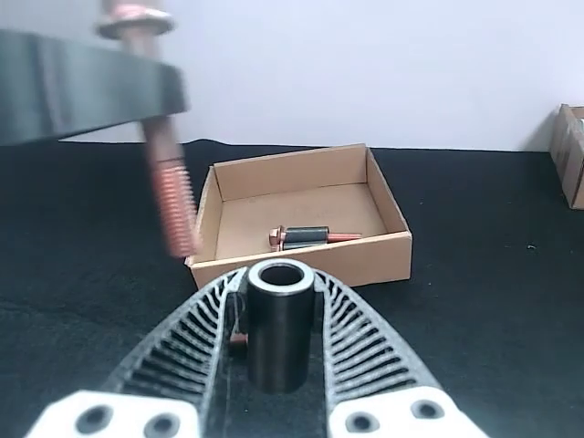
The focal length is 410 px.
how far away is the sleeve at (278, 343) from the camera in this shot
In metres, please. 0.121 metres
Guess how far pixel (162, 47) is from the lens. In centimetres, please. 49.6 centimetres
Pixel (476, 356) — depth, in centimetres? 24.5 centimetres
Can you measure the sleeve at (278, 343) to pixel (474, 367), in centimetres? 16.7 centimetres
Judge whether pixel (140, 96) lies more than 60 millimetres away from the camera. Yep
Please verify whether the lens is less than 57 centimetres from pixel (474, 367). Yep
